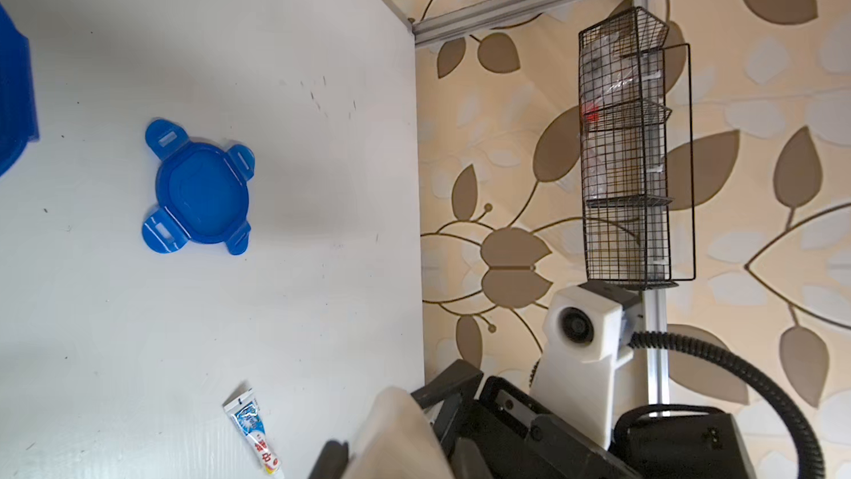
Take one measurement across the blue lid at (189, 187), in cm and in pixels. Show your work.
Real size ~ 7.9 cm
Opposite edges: (155, 186), (246, 189)
Size in pixels = sqrt((246 - 155)**2 + (189 - 186)**2) = 91 px
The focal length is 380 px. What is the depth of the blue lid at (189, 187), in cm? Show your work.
Distance from the camera = focal length * real size / size in pixels = 380 * 7.9 / 91 = 33.0 cm
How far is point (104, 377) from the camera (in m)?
0.28
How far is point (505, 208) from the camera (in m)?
0.75
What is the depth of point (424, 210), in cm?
83.0
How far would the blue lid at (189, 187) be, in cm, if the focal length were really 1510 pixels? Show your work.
Distance from the camera = focal length * real size / size in pixels = 1510 * 7.9 / 91 = 131.1 cm
